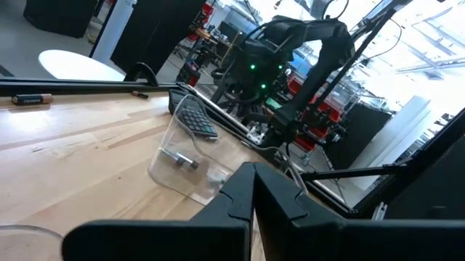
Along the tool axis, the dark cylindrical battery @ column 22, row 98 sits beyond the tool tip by 23 centimeters.
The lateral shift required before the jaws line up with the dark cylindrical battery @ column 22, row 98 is 31 centimeters to the left.
